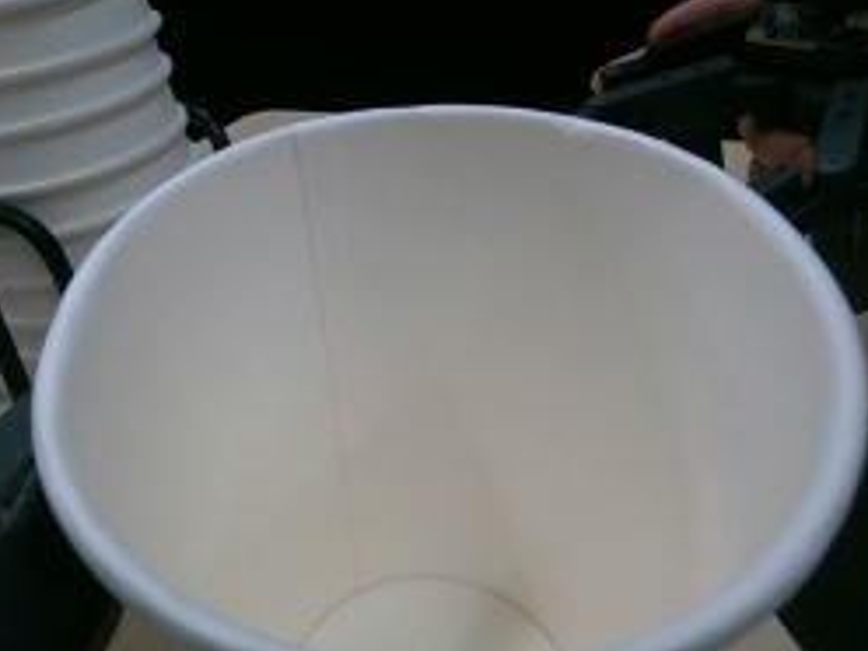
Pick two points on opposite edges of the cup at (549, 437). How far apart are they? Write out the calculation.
Physical size ≈ 7.1 cm
Endpoints: (33, 437), (866, 437)
Size in pixels = 866 - 33 = 833 px
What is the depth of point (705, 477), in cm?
8.5
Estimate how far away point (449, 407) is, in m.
0.125
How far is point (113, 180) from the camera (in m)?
0.227
